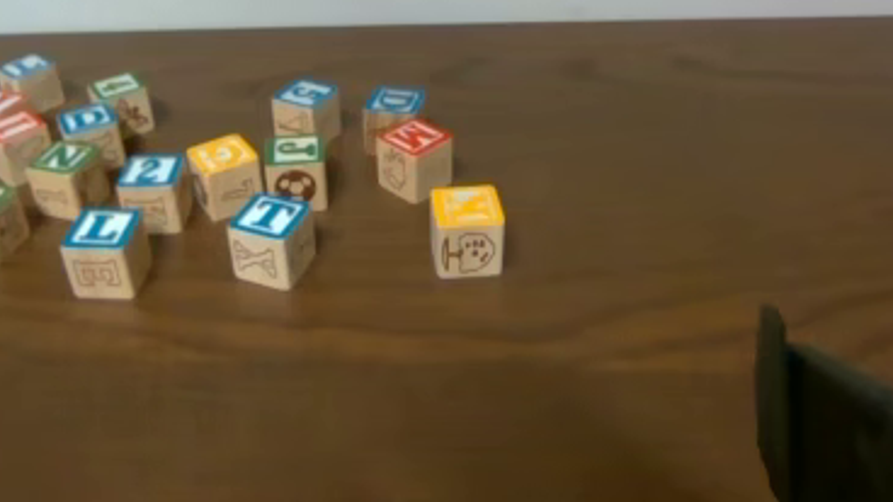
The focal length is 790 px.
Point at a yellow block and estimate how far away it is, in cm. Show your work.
Location: (467, 207)
Endpoints: (433, 208), (500, 203)
Apparent span = √((500 - 433)² + (208 - 203)²) = 67 px
Actual span ≈ 3.1 cm
Depth = focal length × actual span / apparent span = 790 × 3.1 / 67 = 36.6 cm
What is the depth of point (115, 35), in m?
0.640
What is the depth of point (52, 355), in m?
0.338
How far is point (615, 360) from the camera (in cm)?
31.8
